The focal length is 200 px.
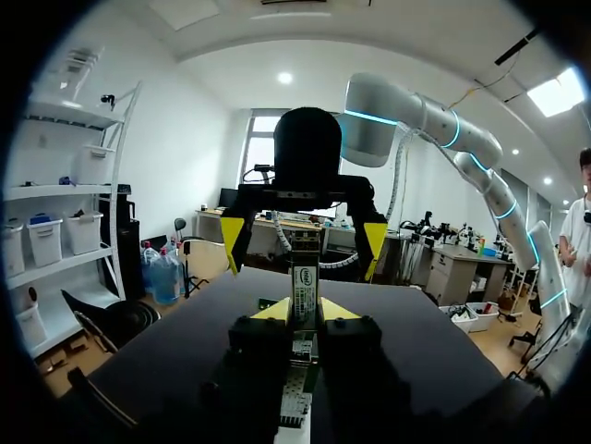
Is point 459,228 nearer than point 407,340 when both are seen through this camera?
No

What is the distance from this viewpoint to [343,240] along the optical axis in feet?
9.358

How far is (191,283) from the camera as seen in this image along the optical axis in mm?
1268

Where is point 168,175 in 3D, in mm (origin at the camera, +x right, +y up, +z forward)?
(-1664, 622, 1894)

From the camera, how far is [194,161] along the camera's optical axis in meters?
2.327

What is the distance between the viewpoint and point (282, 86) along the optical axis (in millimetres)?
2157

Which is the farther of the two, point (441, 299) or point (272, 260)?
point (272, 260)

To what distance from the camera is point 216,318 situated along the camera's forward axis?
0.339 meters

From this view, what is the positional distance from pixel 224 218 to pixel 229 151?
3.540m

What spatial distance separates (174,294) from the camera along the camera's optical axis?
4.582 feet

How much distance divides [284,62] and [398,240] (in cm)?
279.9

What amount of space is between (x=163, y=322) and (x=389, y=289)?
0.657m

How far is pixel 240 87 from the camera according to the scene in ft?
7.134

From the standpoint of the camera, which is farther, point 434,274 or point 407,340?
point 434,274

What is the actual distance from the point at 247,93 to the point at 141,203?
2157 millimetres

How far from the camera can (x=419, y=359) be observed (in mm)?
255

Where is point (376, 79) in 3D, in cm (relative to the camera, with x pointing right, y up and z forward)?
(11.4, 23.3, 22.8)

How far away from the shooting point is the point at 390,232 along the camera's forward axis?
8.438 feet

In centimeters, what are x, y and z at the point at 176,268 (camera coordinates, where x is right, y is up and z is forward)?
(-113.9, -37.9, 143.3)

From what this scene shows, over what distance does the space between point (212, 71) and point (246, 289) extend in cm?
265.8

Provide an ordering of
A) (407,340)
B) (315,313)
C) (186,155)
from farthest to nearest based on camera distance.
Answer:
(186,155)
(407,340)
(315,313)

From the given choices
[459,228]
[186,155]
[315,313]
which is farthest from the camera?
[459,228]

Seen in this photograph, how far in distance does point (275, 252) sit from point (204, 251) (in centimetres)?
187.3
